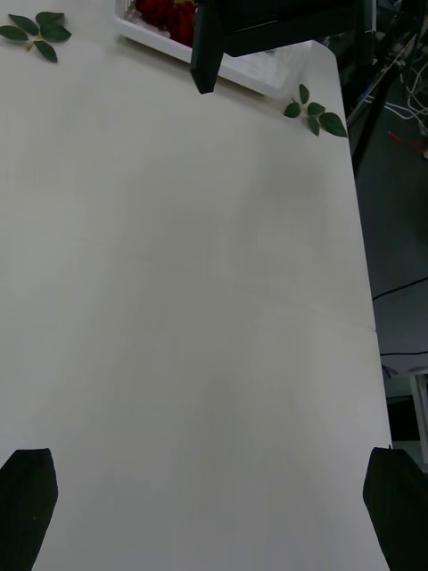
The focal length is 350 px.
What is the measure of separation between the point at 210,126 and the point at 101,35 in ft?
0.889

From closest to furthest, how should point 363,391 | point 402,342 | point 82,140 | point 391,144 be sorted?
point 363,391, point 82,140, point 402,342, point 391,144

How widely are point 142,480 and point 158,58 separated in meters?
0.694

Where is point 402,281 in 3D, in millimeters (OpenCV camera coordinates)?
(953, -21, 1739)

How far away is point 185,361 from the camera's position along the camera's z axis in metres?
0.375

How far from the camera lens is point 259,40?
0.259 meters

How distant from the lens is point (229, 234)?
19.16 inches

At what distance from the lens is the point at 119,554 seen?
277mm

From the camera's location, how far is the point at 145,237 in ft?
1.436

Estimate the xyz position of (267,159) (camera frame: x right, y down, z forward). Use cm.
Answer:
(9.7, -22.0, 60.5)

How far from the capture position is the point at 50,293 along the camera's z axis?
363 mm

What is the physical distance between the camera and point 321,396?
0.409 meters

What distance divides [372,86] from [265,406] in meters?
0.938

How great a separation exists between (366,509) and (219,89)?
0.699 m

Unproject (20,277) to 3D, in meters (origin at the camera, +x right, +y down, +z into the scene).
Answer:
(-0.199, -0.008, 0.361)

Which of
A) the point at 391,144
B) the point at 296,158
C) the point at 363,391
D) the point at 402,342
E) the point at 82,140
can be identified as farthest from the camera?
the point at 391,144

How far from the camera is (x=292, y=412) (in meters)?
0.386

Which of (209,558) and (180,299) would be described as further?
(180,299)

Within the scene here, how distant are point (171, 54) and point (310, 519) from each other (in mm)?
736

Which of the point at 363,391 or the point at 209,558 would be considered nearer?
the point at 209,558

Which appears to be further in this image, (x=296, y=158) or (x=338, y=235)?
(x=296, y=158)

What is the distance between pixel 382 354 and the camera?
145.7cm

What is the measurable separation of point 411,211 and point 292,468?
7.034 ft
